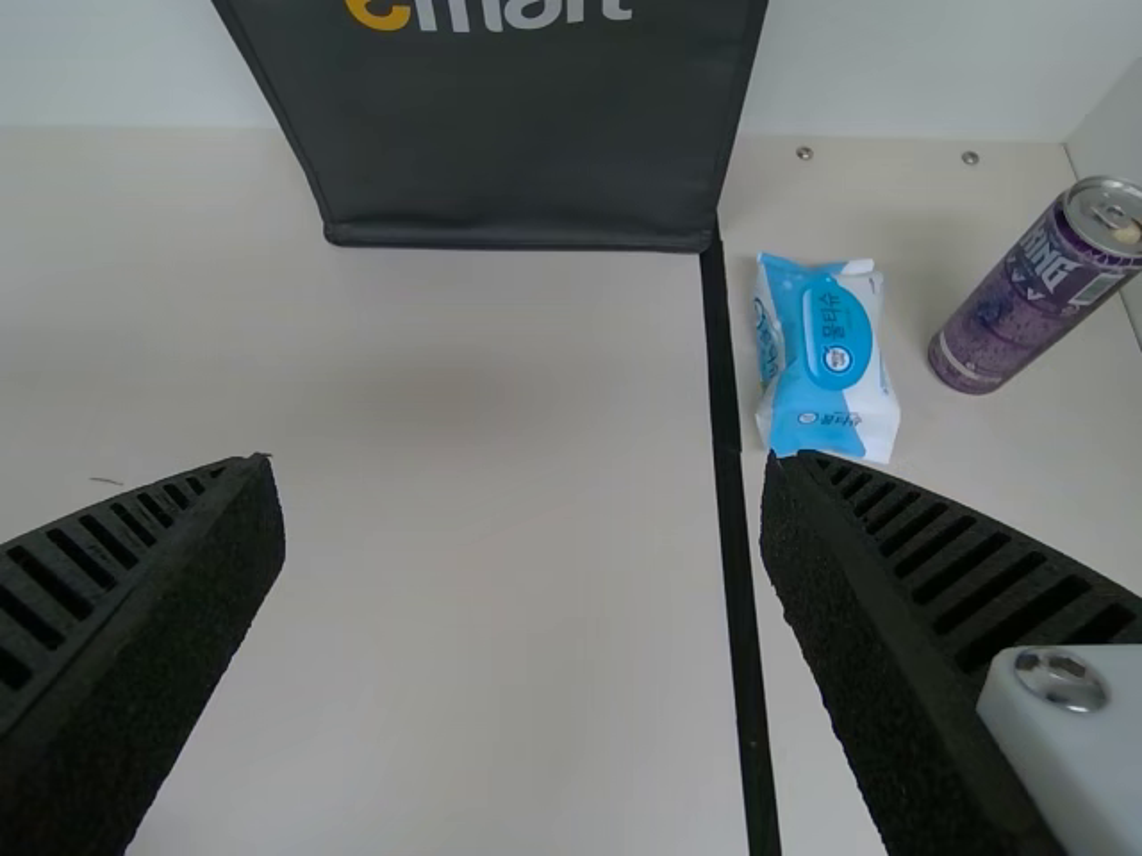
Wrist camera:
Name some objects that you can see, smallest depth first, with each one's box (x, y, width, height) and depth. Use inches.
1. purple soda can: [928, 177, 214, 217], 14.1 in
2. blue wet wipes pack: [755, 255, 144, 209], 17.2 in
3. black emart bag: [214, 0, 551, 251], 17.4 in

